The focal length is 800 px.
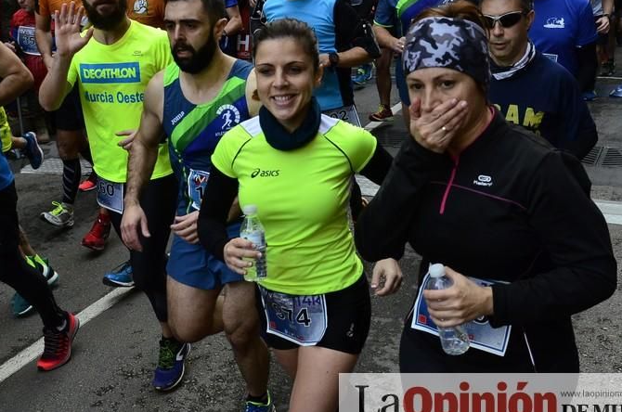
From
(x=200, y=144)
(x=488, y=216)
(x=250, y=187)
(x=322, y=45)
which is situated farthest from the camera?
(x=322, y=45)

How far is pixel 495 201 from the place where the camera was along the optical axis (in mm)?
2177

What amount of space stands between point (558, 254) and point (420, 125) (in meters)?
0.52

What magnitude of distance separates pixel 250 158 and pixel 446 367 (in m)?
1.13

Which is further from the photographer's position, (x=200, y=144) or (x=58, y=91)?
(x=58, y=91)

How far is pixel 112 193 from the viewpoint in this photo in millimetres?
4820

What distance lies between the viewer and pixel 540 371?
7.60ft

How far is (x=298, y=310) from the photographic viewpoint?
306 centimetres

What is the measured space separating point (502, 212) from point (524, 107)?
1.82 meters

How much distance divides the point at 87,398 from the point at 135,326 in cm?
86

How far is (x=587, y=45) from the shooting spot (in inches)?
213

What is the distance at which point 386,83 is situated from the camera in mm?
9618

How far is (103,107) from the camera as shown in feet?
15.3

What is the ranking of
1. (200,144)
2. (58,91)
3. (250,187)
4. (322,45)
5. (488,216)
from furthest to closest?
(322,45)
(58,91)
(200,144)
(250,187)
(488,216)

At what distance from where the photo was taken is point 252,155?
305 centimetres

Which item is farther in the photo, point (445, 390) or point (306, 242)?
point (306, 242)

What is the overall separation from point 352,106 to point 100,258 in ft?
7.57

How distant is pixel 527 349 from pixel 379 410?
1.82 m

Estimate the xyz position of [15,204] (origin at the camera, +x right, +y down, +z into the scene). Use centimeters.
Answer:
(-163, -1, 443)

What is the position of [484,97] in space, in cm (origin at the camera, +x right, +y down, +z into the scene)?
(49, -31, 224)

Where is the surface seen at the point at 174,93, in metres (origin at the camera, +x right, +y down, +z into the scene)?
(-0.64, -0.53, 3.74)

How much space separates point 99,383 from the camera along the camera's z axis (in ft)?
14.6

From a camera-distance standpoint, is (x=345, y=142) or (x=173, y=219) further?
(x=173, y=219)
